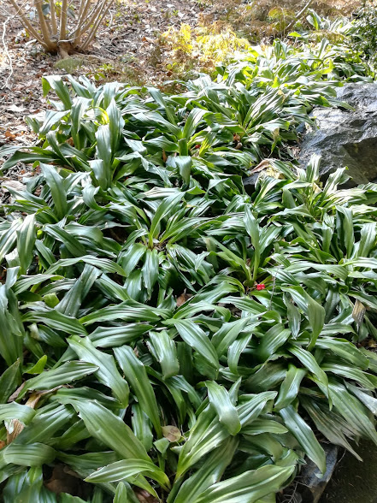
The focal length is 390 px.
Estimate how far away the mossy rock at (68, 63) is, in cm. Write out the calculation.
Opposite edges: (53, 64), (82, 64)
Actual span ≈ 28.2 cm
Span in pixels = 82 − 53 = 29 px
Distance from the camera = focal length × actual span ÷ span in pixels = 390 × 28.2 ÷ 29 = 379.2 cm
